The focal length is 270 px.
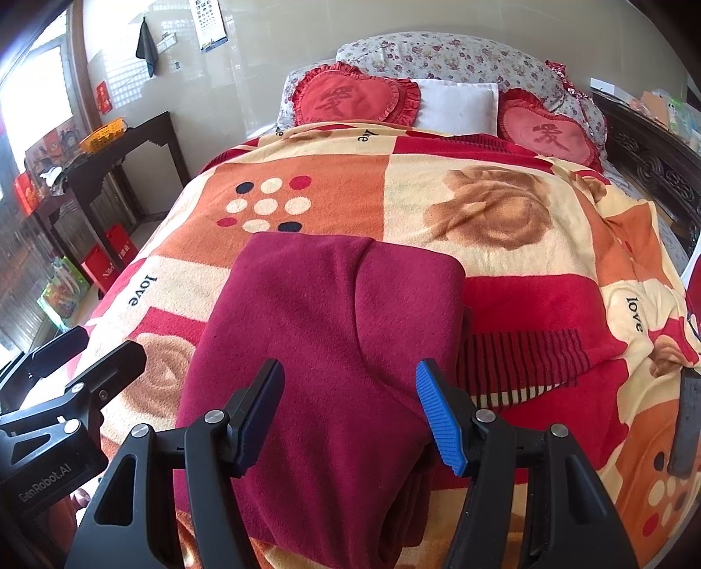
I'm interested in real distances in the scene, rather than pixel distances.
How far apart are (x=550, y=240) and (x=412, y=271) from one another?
0.679 ft

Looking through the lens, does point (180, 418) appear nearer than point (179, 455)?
No

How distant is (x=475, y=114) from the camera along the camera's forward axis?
2.053 ft

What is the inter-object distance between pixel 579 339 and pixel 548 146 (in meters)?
0.74

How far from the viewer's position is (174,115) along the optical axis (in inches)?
45.18

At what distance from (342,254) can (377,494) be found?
16.5cm

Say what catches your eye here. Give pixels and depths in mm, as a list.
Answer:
- bed [504, 206]: 281 mm
- maroon garment [333, 333]: 170 mm

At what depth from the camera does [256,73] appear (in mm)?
973

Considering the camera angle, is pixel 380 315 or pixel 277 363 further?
pixel 380 315

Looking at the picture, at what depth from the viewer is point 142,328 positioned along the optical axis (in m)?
0.25

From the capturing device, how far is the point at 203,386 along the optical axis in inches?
5.93

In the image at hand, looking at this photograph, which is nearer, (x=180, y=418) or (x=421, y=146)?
(x=180, y=418)

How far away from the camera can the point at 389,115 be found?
65.2 cm

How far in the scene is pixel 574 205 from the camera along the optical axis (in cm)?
28.7

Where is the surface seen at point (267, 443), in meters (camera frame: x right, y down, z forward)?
(-0.044, 0.078, 0.122)

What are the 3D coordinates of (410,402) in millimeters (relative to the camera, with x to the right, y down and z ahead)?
(32, 58, 134)

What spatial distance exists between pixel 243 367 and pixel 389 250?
0.14 metres

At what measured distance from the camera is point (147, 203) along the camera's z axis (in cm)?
170.6
